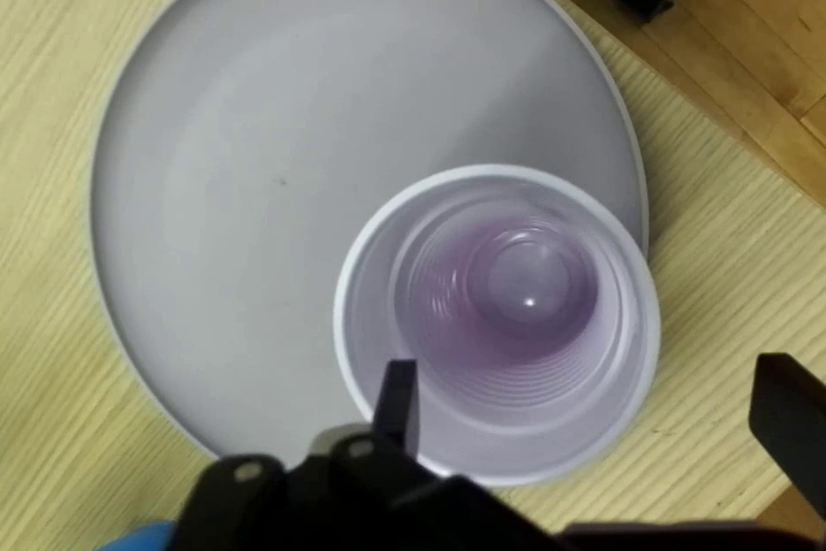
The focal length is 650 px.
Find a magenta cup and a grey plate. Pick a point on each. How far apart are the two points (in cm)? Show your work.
Magenta cup: pixel (496, 288), depth ≈ 28.0 cm
Grey plate: pixel (296, 103), depth ≈ 30.8 cm
Gap across the image ≈ 13.0 cm
Depth gap = 30.8 − 28.0 = 2.8 cm
Total distance = √(gap across the image² + depth gap²) = √(13.0² + 2.8²) = 13.3 cm
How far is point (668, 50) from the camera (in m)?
0.942
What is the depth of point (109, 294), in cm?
32.5
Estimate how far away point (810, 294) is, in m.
0.281
